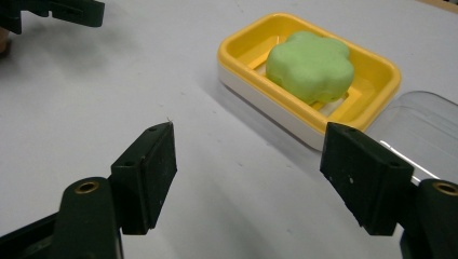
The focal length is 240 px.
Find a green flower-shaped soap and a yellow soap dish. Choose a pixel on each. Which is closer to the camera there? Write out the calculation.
Green flower-shaped soap: pixel (309, 67), depth ≈ 16.4 cm
Yellow soap dish: pixel (245, 48), depth ≈ 21.4 cm
Depths: 16.4 < 21.4
Closer to the camera: green flower-shaped soap
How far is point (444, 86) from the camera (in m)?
0.217
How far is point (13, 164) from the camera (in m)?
0.174
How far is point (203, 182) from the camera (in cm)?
16.4
